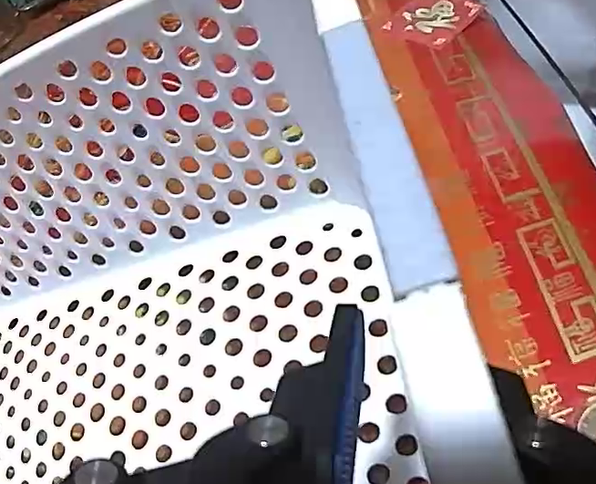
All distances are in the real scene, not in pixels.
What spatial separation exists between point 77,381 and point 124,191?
0.293 feet

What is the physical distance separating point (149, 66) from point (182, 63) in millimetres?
14

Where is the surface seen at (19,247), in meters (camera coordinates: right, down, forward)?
(-0.143, 0.006, 0.263)

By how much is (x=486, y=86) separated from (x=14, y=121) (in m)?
0.23

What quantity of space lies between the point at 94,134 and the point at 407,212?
17.0 centimetres

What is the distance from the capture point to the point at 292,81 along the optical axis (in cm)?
20.7

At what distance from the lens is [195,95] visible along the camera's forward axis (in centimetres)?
21.1

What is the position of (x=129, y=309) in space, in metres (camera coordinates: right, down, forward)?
(-0.079, 0.032, 0.254)

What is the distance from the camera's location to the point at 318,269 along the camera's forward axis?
0.23m

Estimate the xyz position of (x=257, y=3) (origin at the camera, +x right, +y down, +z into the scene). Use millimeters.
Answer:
(-16, -82, 184)

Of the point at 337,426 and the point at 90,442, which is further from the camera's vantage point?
the point at 90,442

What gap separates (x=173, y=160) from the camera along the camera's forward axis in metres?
0.23

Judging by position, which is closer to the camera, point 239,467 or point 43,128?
point 239,467

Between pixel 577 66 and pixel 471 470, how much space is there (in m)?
0.47

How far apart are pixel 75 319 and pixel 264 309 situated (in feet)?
0.34

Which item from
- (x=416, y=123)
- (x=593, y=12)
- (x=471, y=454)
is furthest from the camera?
(x=593, y=12)

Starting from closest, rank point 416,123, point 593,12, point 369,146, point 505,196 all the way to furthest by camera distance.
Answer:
point 369,146 → point 505,196 → point 416,123 → point 593,12

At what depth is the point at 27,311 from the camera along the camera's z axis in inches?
10.99

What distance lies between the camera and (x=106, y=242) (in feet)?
0.86

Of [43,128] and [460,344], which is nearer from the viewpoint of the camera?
[460,344]

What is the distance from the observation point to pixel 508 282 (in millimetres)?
209

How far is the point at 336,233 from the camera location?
0.784 ft

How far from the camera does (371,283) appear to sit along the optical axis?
0.22 meters
